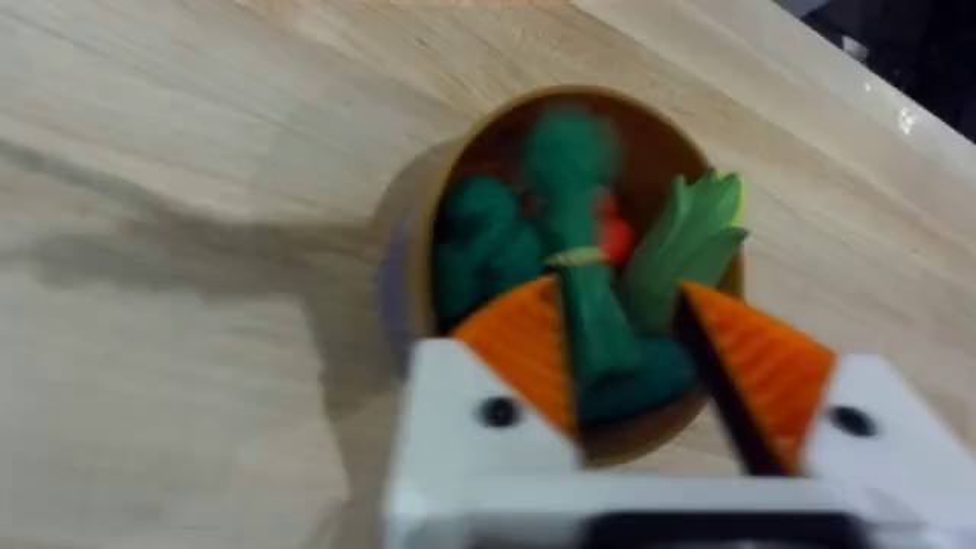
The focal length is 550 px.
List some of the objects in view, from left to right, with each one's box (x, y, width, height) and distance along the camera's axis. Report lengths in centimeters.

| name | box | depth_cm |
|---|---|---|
| brown bowl | [407, 85, 337, 380] | 22.9 |
| green toy vegetable | [432, 175, 111, 157] | 19.5 |
| green toy vegetable | [525, 105, 115, 285] | 20.3 |
| red toy vegetable | [596, 192, 37, 75] | 23.5 |
| green toy vegetable | [621, 171, 126, 163] | 21.3 |

